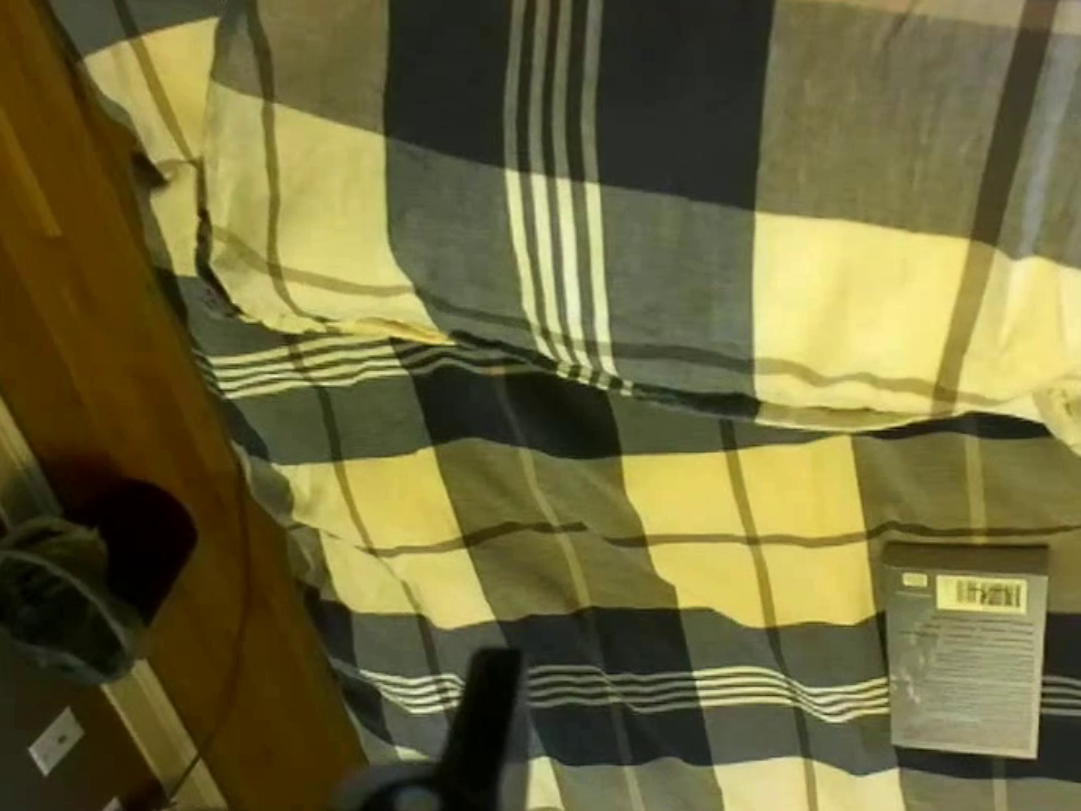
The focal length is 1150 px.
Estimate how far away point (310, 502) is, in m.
0.908
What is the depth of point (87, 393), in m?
2.063
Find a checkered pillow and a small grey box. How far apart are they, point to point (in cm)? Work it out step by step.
Checkered pillow: at (886, 189), depth: about 37.9 cm
Small grey box: at (967, 654), depth: about 80.9 cm
Gap in the image plane: about 24.4 cm
Depth gap = 80.9 - 37.9 = 43.0 cm
Distance = sqrt(gap in the image plane^2 + depth gap^2) = sqrt(24.4^2 + 43.0^2) = 49.4 cm
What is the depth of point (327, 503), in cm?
89.9
